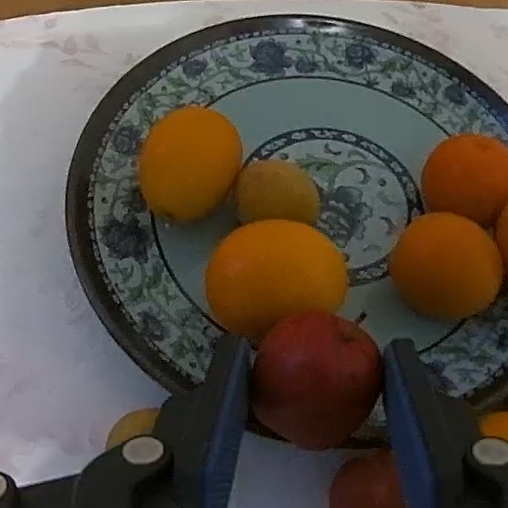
Rotate this image 180 degrees: would the red apple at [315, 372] then appear higher than the yellowish fruit at [273, 191]?
(a) yes (b) no
-> (a)
Viewing this photo on a small screen that starts at the top and scrolls down, which of the red apple or the yellowish fruit at [273, 191] comes into view last?
(a) the yellowish fruit (b) the red apple
-> (b)
If a hand at the photo's centre retreats from the blue patterned plate at [354, 102], does it go right or left?
(a) left (b) right
-> (a)
